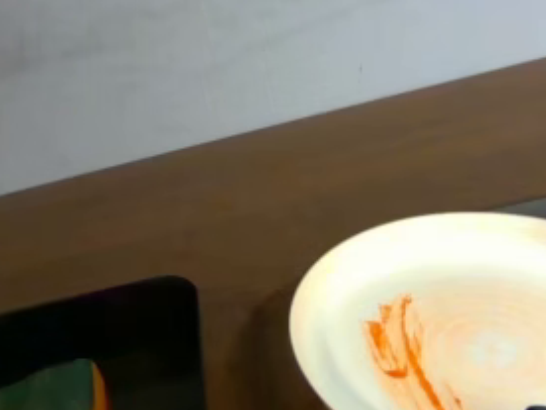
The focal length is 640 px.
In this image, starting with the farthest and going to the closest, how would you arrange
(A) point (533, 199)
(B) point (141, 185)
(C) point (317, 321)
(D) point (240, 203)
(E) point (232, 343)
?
(B) point (141, 185), (D) point (240, 203), (A) point (533, 199), (E) point (232, 343), (C) point (317, 321)

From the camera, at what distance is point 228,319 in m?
0.387

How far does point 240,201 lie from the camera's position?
50.8 cm

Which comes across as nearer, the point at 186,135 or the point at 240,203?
the point at 240,203

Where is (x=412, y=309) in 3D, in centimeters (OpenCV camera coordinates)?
(7.2, 5.5, 34.5)

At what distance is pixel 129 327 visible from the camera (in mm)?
367

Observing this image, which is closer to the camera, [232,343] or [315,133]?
[232,343]

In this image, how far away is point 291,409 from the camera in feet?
1.056

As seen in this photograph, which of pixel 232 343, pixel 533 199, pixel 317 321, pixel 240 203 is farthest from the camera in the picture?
pixel 240 203

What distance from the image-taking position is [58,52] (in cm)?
55.7

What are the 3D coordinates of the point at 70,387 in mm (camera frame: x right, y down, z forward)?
(-104, 93, 318)

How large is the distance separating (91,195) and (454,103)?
1.084 feet

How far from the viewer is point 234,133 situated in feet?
2.035

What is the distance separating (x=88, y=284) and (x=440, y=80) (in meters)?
0.381

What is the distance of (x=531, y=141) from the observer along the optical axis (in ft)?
1.639

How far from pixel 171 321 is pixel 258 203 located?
0.160 meters

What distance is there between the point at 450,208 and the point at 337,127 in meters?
0.171

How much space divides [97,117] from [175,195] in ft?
0.396

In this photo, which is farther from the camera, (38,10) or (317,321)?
(38,10)

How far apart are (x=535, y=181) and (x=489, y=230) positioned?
9.6cm

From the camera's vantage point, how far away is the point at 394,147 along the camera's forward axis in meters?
0.534

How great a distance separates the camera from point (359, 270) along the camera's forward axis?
0.365 m

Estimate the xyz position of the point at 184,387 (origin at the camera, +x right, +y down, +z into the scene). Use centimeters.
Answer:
(-4.8, 9.8, 34.2)
